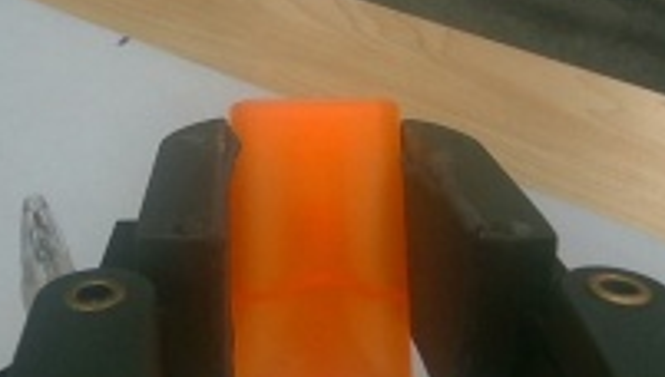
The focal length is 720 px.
Query: At what distance from the camera does the orange-capped translucent stick at x=319, y=289 appear?
Result: 0.093 meters
Query: What depth does the camera see the spot at pixel x=210, y=209 at?
Result: 0.080 meters
Query: Say how far the spot at pixel x=210, y=209 is from the spot at pixel x=296, y=355.
Result: 0.024 meters
